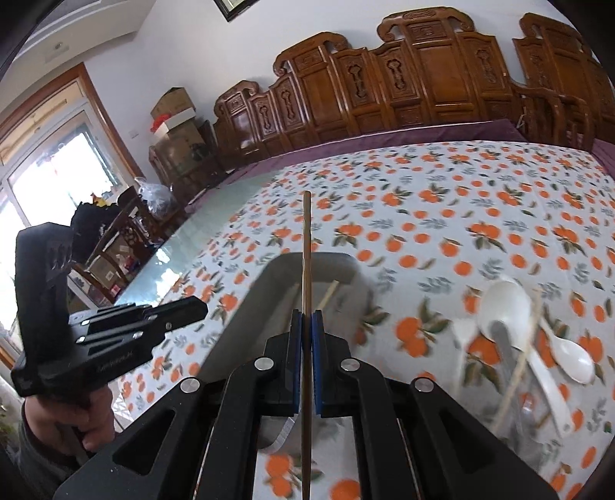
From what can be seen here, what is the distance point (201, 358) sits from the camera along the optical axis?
0.29 m

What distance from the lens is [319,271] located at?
28.7 cm

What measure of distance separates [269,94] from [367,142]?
0.83 metres

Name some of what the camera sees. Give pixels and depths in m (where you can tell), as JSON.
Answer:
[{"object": "metal utensil", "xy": [506, 346]}, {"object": "pale chopstick", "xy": [519, 362]}, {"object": "dark brown chopstick", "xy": [306, 239]}, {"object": "tray", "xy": [246, 308], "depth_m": 0.263}]

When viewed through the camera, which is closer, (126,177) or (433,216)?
(433,216)

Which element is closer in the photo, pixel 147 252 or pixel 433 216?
pixel 433 216

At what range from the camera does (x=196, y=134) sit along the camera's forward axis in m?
1.71

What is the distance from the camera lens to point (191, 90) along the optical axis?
1.56 m

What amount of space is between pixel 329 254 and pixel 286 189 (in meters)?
0.40

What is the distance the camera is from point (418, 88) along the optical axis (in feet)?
2.77

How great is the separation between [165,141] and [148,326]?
2079mm

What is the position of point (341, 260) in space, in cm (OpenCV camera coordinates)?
(3.7, 0.1, 25.4)

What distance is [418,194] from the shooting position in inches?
14.24

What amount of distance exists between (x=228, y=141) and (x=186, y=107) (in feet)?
1.98

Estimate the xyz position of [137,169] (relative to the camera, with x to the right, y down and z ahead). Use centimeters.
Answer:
(-158.5, -84.2, 168.8)

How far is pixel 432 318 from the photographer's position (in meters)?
0.21

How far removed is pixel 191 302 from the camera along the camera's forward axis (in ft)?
0.57

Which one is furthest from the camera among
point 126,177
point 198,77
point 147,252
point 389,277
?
point 126,177
